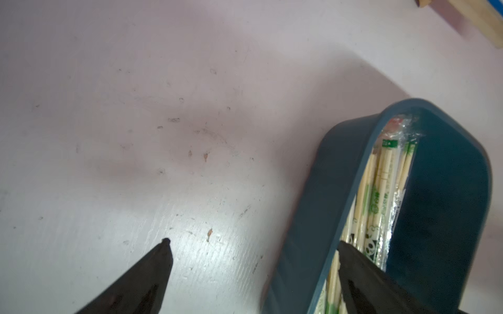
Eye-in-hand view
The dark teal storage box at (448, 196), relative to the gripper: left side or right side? Right.
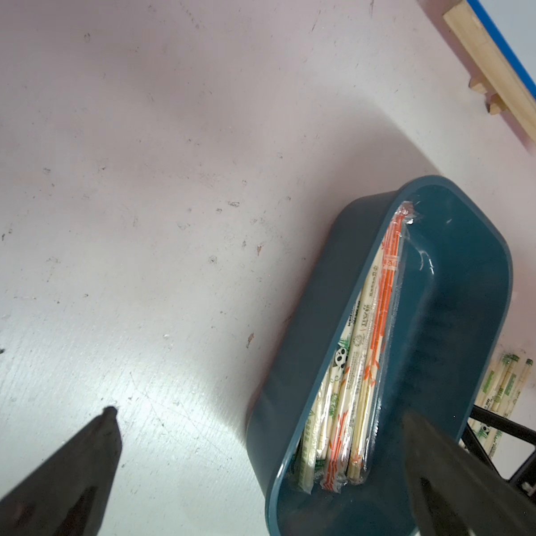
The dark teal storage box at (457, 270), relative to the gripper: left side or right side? Right.
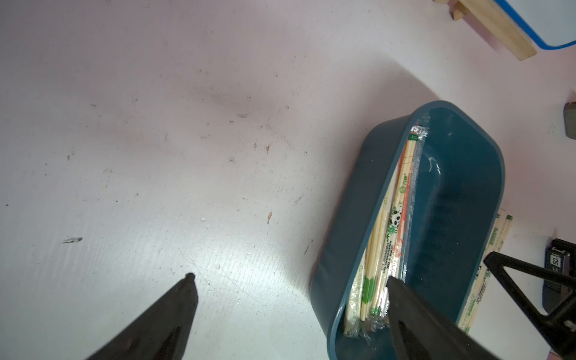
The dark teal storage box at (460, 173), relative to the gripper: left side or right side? Right.
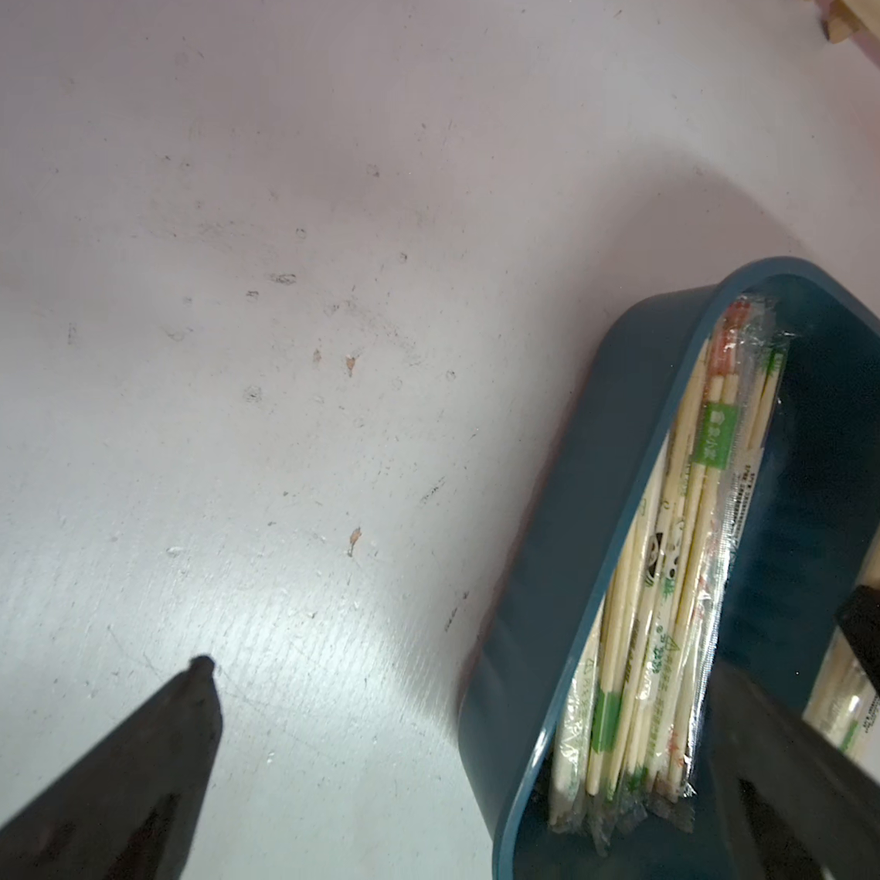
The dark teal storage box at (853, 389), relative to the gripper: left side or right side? Right.
